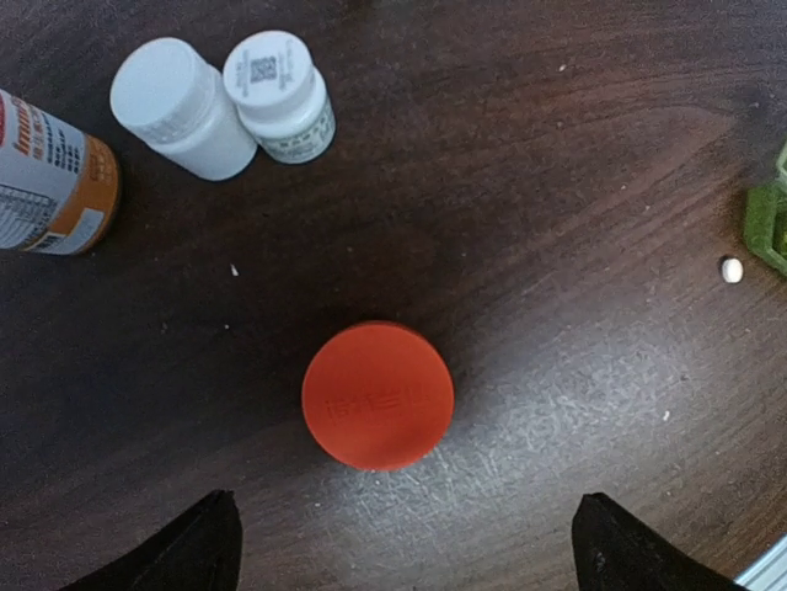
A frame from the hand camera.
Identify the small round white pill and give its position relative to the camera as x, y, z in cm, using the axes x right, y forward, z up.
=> (15.5, 15.4, 1.9)
